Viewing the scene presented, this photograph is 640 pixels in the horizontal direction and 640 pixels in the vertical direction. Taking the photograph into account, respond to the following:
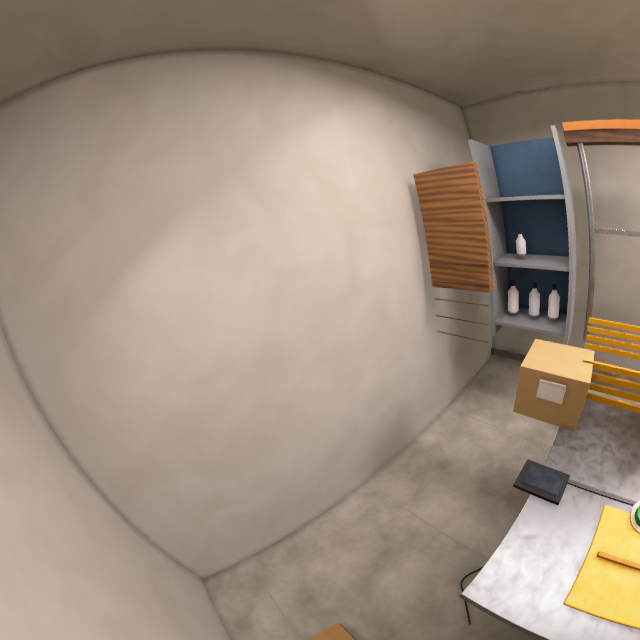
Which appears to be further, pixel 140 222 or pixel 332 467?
pixel 332 467

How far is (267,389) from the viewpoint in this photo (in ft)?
4.302

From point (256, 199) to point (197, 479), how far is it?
139.6cm

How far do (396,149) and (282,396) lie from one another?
5.655 ft

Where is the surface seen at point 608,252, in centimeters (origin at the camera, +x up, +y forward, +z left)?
(61.6, 145.9, -263.5)

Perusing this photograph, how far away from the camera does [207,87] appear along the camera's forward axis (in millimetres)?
876

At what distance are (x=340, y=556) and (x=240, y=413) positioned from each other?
119.6cm

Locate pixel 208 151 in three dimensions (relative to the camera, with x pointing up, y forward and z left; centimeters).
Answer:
(72.7, 96.6, 48.1)

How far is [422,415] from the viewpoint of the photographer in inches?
86.46

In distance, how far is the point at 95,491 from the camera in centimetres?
81.3

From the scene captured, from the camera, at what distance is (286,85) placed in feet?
3.549

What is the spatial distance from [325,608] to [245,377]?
58.37 inches

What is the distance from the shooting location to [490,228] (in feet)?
5.192

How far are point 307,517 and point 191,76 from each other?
106.76 inches

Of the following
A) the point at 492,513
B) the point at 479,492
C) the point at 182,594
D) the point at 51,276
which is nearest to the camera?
the point at 51,276

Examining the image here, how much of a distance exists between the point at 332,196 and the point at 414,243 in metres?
0.739

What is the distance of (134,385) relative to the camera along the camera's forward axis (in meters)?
0.944

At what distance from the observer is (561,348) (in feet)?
3.291

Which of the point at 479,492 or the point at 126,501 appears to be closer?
the point at 126,501

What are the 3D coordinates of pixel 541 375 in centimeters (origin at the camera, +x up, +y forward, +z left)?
(-24.8, 93.3, -98.8)

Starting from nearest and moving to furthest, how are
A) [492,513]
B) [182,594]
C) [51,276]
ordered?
[51,276] → [182,594] → [492,513]

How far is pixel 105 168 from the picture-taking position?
28.98 inches

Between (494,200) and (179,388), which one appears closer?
(179,388)
